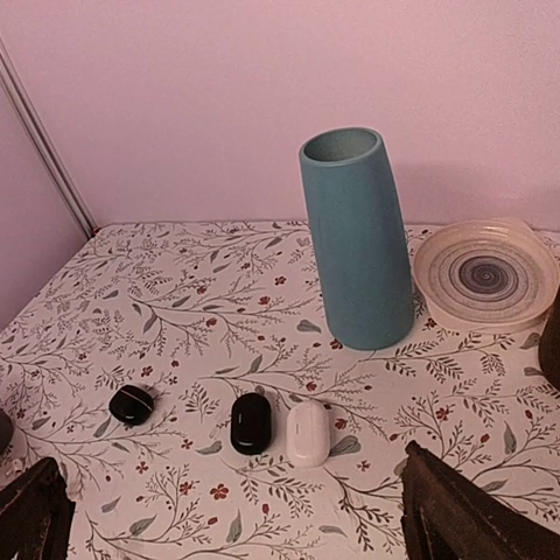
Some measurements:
Q1. Which lateral direction should the end effector move to get clear of the charging case seen at (309,434)?
A1. left

Q2. Keeping the teal vase still, would the gripper need to go left to be in line with it?
A2. nope

Q3. From the teal vase, is the charging case seen at (309,434) down or up in the frame?
A3. down

